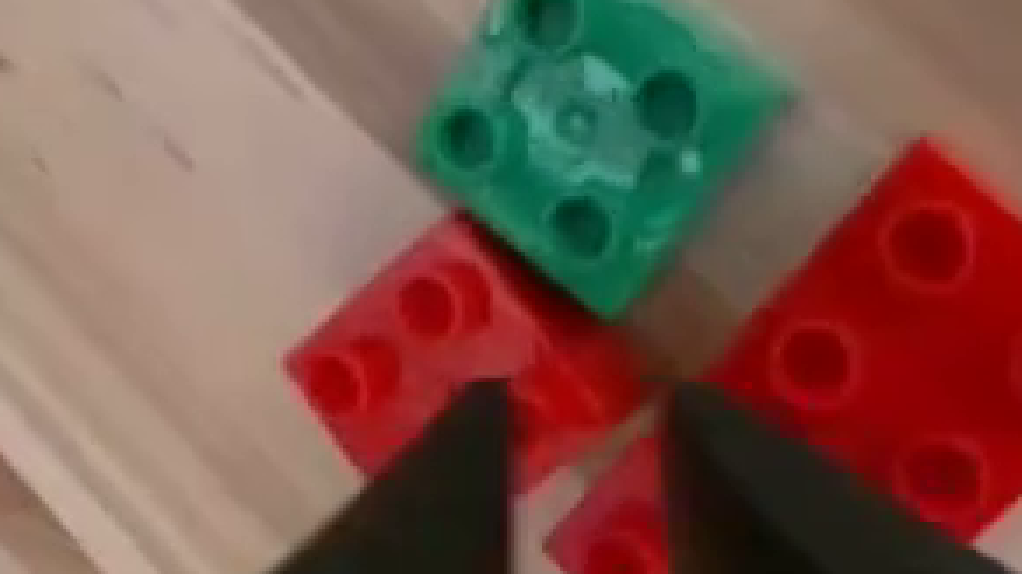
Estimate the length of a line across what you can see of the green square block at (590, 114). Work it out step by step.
Physical span ≈ 3.2 cm
Edges: (497, 237), (677, 0)
Span in pixels = √((677 − 497)² + (237 − 0)²) = 298 px
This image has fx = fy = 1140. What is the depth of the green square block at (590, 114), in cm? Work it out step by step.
Depth = focal length × physical span ÷ span in pixels = 1140 × 3.2 ÷ 298 = 12.2 cm
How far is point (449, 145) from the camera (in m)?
0.128
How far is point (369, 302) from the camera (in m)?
0.136
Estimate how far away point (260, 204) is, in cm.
16.9
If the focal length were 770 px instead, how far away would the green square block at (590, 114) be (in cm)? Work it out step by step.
Depth = focal length × physical span ÷ span in pixels = 770 × 3.2 ÷ 298 = 8.3 cm
